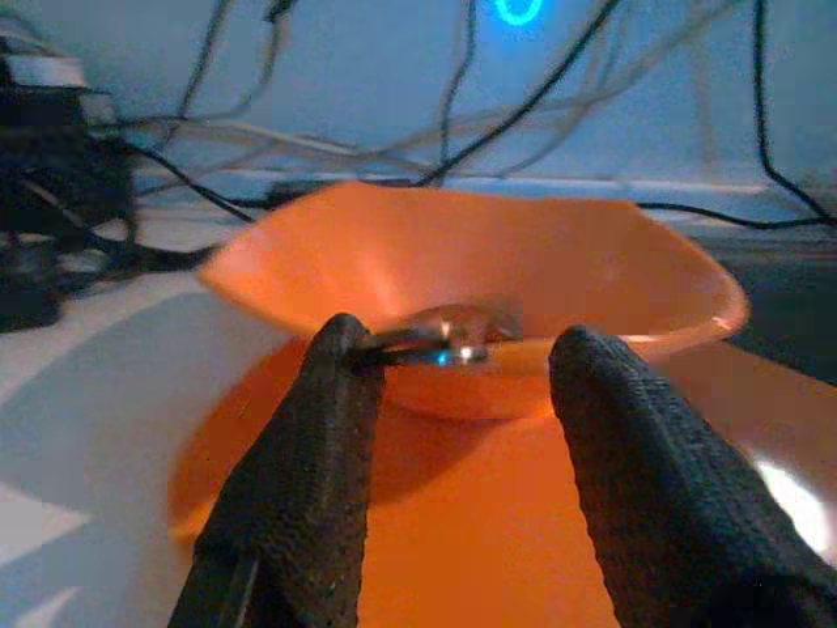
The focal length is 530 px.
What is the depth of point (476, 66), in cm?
46.1
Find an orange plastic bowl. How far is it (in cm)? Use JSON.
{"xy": [379, 254], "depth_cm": 27.7}
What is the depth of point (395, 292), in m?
0.273
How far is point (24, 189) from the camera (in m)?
0.382
